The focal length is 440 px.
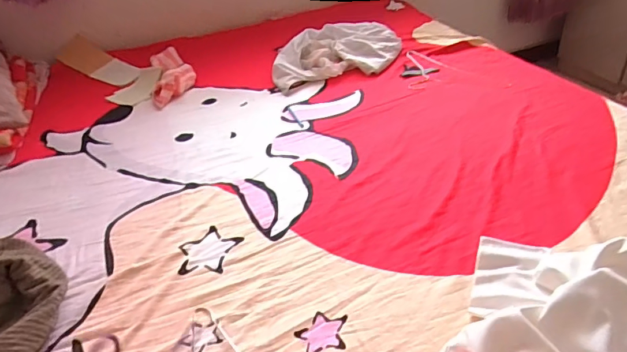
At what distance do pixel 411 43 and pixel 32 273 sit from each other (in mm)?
1259

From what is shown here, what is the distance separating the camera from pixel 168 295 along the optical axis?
29.75 inches

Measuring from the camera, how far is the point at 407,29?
63.40 inches

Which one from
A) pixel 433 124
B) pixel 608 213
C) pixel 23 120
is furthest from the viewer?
pixel 23 120

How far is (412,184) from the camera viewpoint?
0.925 meters

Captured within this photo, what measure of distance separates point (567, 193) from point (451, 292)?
0.337m

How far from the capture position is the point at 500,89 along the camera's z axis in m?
1.182

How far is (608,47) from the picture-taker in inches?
75.71

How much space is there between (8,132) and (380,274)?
3.441 ft

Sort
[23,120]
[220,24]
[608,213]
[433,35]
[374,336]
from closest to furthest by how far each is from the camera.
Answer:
[374,336], [608,213], [23,120], [433,35], [220,24]

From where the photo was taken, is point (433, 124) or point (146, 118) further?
point (146, 118)

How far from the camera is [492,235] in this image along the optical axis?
788 mm

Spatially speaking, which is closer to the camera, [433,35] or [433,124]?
[433,124]

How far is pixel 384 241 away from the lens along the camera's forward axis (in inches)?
31.70

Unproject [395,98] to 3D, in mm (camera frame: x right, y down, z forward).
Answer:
(228, -217, 1237)

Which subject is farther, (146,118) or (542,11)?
(542,11)

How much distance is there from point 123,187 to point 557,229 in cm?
90.0

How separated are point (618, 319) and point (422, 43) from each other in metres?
1.096

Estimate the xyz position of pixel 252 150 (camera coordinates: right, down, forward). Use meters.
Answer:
(-0.154, -0.064, 1.109)

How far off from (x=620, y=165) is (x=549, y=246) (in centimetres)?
29.1

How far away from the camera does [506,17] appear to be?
209.8 centimetres

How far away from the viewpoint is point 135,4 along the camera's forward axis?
1.857 meters

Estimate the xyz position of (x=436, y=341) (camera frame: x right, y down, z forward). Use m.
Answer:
(0.175, 0.237, 0.633)
